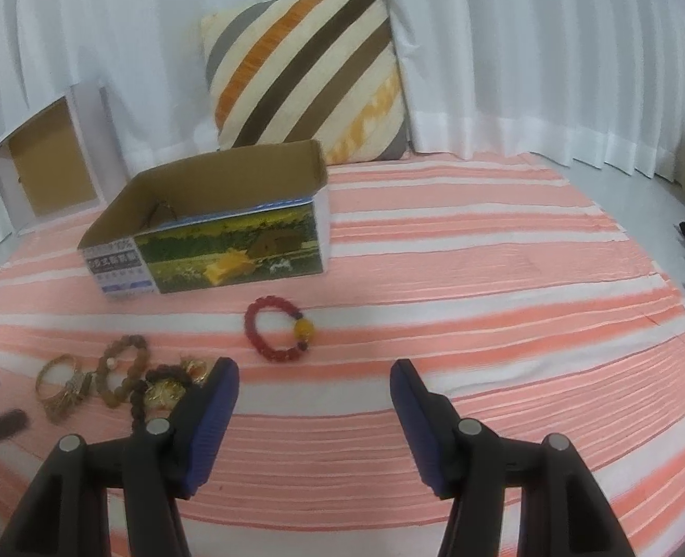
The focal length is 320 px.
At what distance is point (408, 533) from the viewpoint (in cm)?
13.1

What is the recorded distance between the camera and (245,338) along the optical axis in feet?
0.839

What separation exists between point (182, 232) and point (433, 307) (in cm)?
23.5

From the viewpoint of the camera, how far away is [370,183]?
1.651 feet

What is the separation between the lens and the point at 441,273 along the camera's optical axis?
0.307 metres

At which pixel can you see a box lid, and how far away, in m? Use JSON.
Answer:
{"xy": [48, 165], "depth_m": 0.541}

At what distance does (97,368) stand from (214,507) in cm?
17.5

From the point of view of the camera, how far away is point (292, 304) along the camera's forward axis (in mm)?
284

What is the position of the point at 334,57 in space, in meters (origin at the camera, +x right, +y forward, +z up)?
(-0.005, 0.479, 0.400)

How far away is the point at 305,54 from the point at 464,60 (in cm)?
30.1

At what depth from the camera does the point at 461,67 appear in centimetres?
48.3

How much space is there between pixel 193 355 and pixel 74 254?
0.392 meters

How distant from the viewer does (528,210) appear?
40.6 cm

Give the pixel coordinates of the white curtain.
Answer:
(527,32)

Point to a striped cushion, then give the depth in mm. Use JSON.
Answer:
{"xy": [306, 74], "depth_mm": 487}

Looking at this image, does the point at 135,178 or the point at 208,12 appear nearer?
the point at 135,178

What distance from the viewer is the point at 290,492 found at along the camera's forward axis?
0.155m

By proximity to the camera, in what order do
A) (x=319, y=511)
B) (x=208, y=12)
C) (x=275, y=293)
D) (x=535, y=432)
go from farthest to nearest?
(x=208, y=12)
(x=275, y=293)
(x=535, y=432)
(x=319, y=511)

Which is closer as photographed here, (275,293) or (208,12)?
(275,293)

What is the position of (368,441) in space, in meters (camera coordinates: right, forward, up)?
(0.018, 0.181, -0.101)
